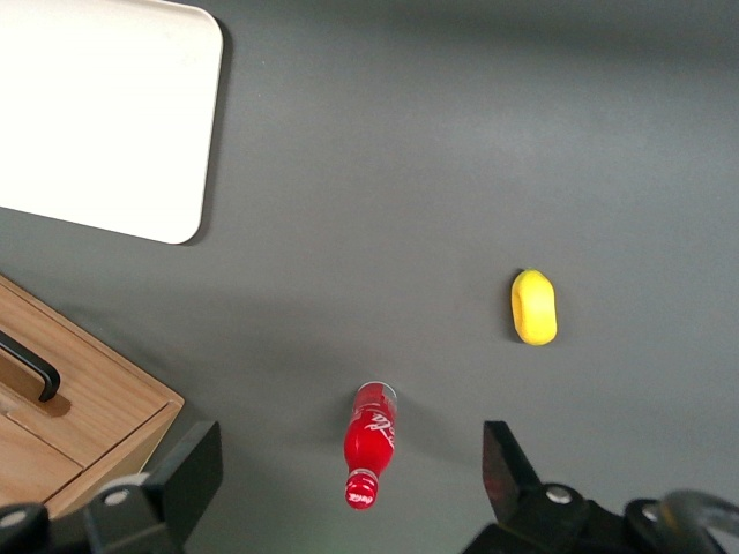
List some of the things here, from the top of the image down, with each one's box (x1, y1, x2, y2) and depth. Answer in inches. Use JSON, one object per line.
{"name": "white tray", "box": [0, 0, 223, 244], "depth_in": 20.2}
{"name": "yellow mouse", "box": [512, 269, 557, 346], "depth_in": 18.9}
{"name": "wooden drawer cabinet", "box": [0, 277, 182, 516], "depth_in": 18.8}
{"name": "red bottle", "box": [344, 382, 397, 510], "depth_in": 17.1}

